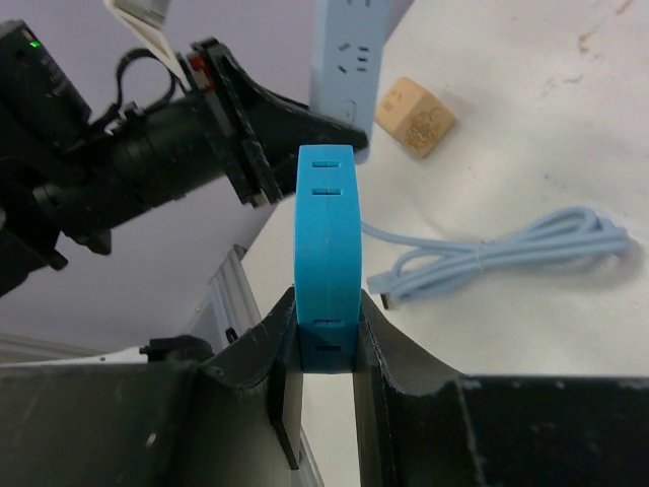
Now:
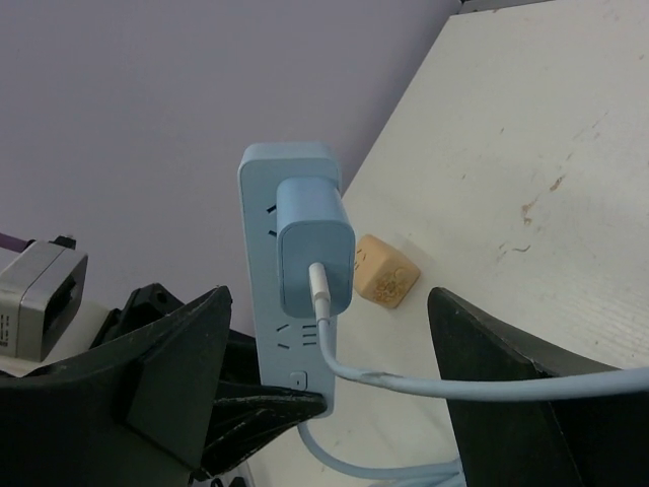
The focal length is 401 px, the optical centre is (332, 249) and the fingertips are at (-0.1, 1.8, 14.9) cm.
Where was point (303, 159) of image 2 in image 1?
out of view
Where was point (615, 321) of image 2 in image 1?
out of view
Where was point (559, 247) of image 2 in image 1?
[618, 71]
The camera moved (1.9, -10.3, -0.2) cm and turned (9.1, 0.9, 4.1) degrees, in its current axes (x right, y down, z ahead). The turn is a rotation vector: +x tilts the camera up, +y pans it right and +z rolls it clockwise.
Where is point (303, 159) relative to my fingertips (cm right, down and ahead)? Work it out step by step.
In image 1: out of view, so can't triangulate
Depth by eye: about 16.2 cm
Right of the camera = (x - centre x) * depth / focal length = (303 - 332) * 16.2 / 401 = -1.2 cm
Down from the camera = (y - centre y) * depth / focal length = (159 - 249) * 16.2 / 401 = -3.6 cm
Offset = (right, down, depth) - fingertips = (-1.2, -3.6, 16.2) - (-0.1, 1.8, 14.9) = (-1.1, -5.4, 1.3) cm
Would closing now pinch that exact spot? no
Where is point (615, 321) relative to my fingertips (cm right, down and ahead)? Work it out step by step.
In image 1: out of view, so can't triangulate
Depth by eye: about 28.5 cm
Right of the camera: about 20.4 cm
Down from the camera: about 5.2 cm
Offset = (right, down, depth) - fingertips = (20.4, 5.2, 28.5) - (-0.1, 1.8, 14.9) = (20.5, 3.4, 13.6) cm
Would closing now pinch that exact spot? no
